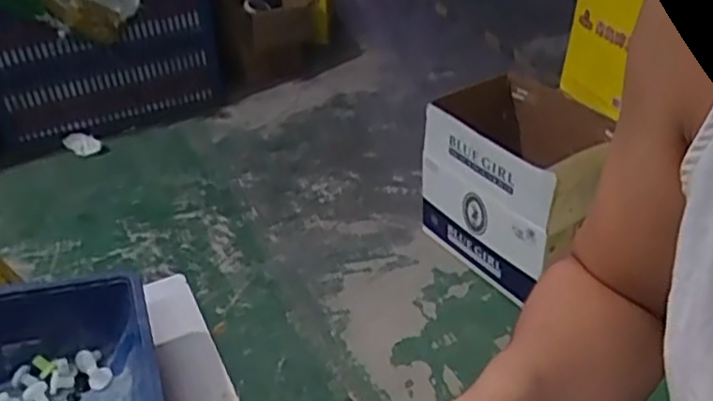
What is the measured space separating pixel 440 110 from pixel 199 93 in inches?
34.28

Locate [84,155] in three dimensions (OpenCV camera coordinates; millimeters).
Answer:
(-701, -115, 1808)

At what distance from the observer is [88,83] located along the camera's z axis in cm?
170.8

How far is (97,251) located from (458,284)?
792 millimetres

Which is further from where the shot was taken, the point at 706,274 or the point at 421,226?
the point at 421,226

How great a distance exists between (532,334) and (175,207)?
1.383 meters

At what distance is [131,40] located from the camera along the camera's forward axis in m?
1.708

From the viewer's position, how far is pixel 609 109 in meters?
1.316

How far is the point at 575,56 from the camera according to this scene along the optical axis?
1359 mm

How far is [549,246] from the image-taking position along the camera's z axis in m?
1.237

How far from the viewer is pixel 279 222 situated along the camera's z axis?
1.574 m

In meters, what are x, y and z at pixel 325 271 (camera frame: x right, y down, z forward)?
(-0.066, 0.149, 1.478)

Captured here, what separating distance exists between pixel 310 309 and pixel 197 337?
38.11 inches

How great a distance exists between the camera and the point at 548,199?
119.0cm

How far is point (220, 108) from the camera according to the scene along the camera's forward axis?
196.0 centimetres

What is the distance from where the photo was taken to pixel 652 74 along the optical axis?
0.302 m

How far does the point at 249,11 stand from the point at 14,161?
0.705 meters

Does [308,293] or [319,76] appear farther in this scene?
[319,76]

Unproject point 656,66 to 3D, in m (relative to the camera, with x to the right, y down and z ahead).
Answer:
(0.128, -0.057, 0.300)

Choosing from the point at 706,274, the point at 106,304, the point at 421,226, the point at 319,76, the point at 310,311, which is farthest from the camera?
the point at 319,76

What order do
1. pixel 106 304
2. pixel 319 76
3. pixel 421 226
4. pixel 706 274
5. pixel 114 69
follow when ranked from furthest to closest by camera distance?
pixel 319 76 → pixel 114 69 → pixel 421 226 → pixel 106 304 → pixel 706 274

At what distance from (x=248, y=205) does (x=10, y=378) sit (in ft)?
4.070
